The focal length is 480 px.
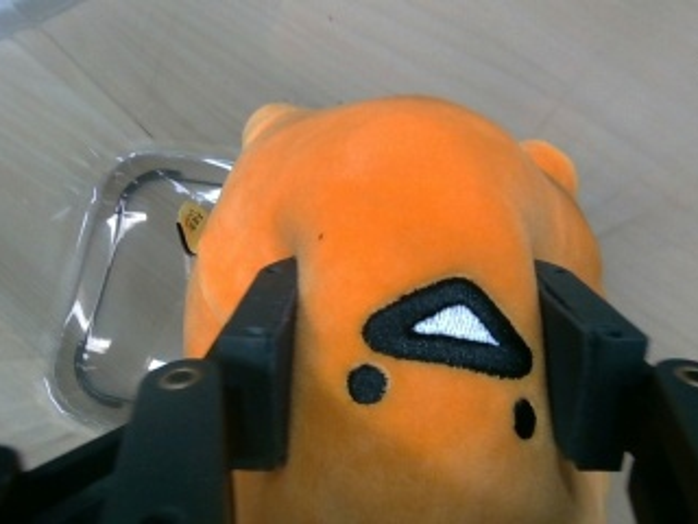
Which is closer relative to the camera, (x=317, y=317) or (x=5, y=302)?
(x=317, y=317)

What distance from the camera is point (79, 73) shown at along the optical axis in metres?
0.233

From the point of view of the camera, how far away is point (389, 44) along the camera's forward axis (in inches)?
8.77

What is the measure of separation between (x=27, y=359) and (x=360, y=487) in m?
0.196

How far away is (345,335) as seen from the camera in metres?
0.084

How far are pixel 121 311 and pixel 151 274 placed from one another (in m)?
0.021

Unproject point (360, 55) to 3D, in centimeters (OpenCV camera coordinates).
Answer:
(0.6, -9.7, 22.3)

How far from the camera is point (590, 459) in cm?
7.4

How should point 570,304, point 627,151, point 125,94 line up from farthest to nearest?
point 125,94 → point 627,151 → point 570,304

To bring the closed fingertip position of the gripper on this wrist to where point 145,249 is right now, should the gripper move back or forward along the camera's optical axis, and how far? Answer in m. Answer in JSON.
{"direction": "forward", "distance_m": 0.103}

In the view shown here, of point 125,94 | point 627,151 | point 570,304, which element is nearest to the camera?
point 570,304

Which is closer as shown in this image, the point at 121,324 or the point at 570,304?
the point at 570,304

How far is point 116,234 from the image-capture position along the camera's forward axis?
21.8 centimetres

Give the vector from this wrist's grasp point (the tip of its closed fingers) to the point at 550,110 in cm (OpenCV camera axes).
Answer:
(7.8, -7.6, 9.9)

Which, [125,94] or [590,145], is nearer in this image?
[590,145]

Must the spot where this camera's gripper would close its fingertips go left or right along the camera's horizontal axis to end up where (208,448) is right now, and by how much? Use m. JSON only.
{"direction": "left", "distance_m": 0.030}

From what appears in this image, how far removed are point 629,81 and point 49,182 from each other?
0.892 feet

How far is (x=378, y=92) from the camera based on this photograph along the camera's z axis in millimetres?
219

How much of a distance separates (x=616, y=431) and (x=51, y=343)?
0.222m

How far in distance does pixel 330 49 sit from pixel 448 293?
0.586 ft

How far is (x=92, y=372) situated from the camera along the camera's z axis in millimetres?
208

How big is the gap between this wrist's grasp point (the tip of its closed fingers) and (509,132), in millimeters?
132

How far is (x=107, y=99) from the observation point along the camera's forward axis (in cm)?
23.0

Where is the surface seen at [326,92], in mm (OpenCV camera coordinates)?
(-10, -79, 221)

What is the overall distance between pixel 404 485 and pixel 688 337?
0.574ft

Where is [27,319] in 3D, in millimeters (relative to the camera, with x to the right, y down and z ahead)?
(-142, 26, 215)

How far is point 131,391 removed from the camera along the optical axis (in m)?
0.205
